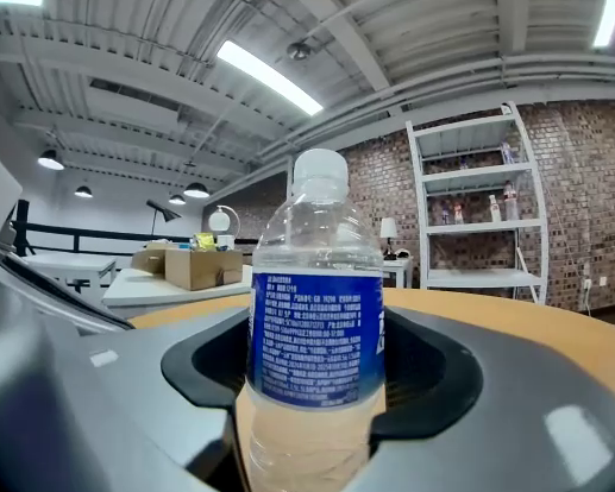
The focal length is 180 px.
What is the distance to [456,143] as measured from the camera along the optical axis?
1203 millimetres

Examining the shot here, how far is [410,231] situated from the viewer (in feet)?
6.11

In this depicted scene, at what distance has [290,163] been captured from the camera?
297.3 cm

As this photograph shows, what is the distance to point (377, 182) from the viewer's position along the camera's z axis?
2097 millimetres

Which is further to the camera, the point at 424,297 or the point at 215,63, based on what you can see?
the point at 215,63

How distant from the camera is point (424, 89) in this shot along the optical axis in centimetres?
124.3

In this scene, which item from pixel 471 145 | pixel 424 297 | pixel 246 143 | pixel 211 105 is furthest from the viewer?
pixel 246 143

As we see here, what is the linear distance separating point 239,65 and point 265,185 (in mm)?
2787

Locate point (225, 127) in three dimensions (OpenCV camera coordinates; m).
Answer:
(-1.502, -2.063, 2.603)

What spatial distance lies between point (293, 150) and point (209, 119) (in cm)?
157.0

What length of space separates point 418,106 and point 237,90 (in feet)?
8.08

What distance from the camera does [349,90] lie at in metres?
1.82

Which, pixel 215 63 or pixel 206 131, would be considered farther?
pixel 206 131

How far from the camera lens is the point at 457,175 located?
1024 millimetres

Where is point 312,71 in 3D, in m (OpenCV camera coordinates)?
(0.040, -2.058, 1.527)

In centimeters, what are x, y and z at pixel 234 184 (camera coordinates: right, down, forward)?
(-196.5, -159.9, 441.3)

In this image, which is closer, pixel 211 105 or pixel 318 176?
pixel 318 176

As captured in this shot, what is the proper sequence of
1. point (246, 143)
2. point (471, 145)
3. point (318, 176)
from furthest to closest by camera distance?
point (246, 143)
point (471, 145)
point (318, 176)

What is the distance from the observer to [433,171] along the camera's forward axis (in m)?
1.62

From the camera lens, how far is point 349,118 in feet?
6.30

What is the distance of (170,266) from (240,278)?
0.29 m

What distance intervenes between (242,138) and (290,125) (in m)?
0.99

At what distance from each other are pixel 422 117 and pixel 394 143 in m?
0.50
